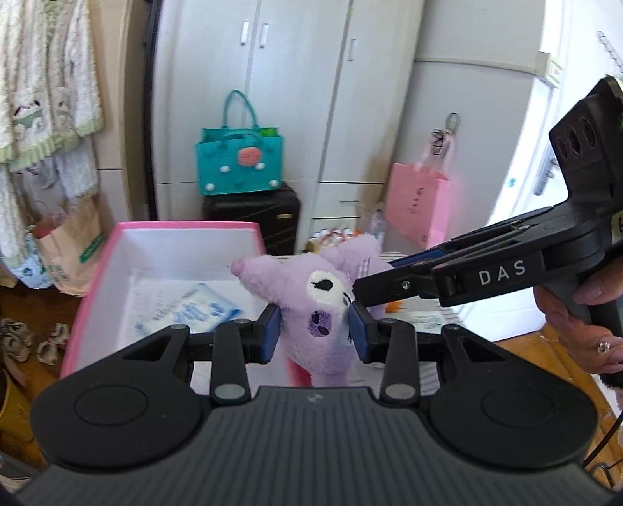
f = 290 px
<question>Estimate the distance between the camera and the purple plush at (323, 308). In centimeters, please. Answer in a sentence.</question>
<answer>The purple plush at (323, 308) has a depth from the camera of 14.8 centimetres.</answer>
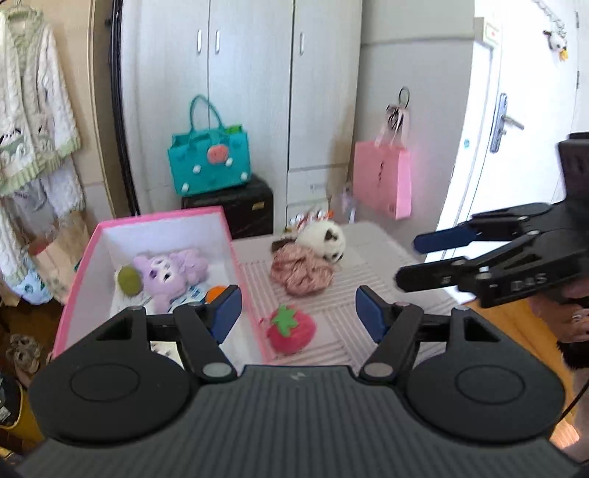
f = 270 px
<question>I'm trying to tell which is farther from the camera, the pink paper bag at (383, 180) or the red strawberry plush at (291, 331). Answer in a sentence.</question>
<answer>As for the pink paper bag at (383, 180) and the red strawberry plush at (291, 331), the farther away is the pink paper bag.</answer>
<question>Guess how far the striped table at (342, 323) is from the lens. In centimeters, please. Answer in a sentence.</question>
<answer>Measured from the camera, the striped table at (342, 323) is 37.0 centimetres away.</answer>
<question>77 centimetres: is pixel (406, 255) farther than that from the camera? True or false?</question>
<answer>false</answer>
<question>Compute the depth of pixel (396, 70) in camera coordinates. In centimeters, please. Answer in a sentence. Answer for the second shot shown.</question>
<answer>Looking through the camera, pixel (396, 70) is about 95.5 centimetres away.</answer>
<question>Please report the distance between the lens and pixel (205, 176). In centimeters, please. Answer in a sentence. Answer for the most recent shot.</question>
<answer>As far as I can tell, pixel (205, 176) is 95.7 centimetres from the camera.</answer>
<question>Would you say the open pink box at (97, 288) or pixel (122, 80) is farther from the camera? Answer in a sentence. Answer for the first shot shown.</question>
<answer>When the open pink box at (97, 288) and pixel (122, 80) are compared by camera distance, the farther is pixel (122, 80).</answer>
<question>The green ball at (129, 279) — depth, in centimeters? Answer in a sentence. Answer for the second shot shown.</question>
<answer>The green ball at (129, 279) has a depth from the camera of 35.9 centimetres.</answer>
